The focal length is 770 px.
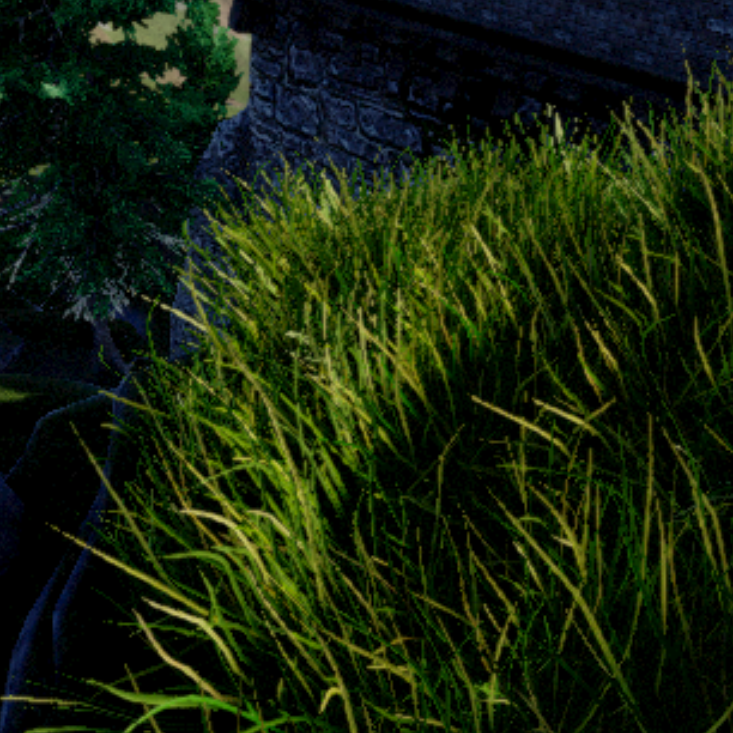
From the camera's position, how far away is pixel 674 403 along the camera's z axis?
2077mm

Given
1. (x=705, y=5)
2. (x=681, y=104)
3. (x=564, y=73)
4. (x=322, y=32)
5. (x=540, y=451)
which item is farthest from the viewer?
(x=322, y=32)

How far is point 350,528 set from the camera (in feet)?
7.59

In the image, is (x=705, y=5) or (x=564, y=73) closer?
(x=705, y=5)

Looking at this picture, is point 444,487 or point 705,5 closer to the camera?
point 444,487

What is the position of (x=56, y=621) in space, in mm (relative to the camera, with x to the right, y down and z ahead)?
(-1042, 836, 2950)

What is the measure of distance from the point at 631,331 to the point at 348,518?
0.97 metres

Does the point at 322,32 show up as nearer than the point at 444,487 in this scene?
No

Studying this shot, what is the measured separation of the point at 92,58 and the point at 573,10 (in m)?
8.08

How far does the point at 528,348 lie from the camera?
2599 millimetres

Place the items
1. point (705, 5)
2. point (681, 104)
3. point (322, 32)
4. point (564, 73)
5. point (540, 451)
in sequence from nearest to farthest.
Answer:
1. point (540, 451)
2. point (705, 5)
3. point (681, 104)
4. point (564, 73)
5. point (322, 32)

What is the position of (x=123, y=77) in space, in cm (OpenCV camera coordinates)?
(-419, -504, 1307)

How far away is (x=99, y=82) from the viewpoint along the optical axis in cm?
1188

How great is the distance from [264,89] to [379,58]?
114 inches

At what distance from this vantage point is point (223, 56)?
80.4 feet

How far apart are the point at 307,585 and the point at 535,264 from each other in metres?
1.56

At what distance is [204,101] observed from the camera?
26.9 m

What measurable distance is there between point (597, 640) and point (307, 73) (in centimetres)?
1252

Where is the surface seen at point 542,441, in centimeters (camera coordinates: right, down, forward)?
(56, 22, 243)

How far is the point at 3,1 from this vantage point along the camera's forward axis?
1033cm

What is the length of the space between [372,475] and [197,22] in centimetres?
2512

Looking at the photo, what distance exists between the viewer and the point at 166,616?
2.49 m

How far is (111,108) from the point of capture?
11.3 m
